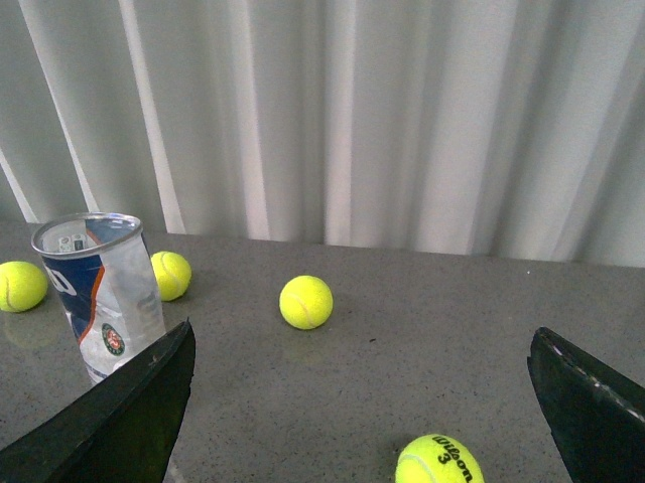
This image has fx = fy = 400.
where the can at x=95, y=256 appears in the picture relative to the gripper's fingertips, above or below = above
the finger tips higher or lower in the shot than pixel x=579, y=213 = lower
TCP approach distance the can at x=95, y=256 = 18.9 centimeters
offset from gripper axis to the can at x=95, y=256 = left: 18.6 centimeters, then down: 9.2 centimeters
